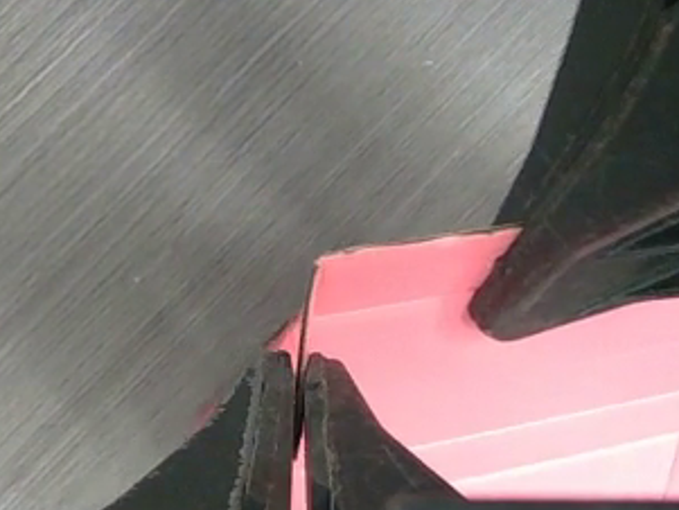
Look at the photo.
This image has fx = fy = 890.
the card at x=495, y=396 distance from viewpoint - 20.0 cm.
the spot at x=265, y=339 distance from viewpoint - 34.4 cm.
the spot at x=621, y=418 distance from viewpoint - 23.4 cm.
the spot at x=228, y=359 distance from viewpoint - 34.1 cm.
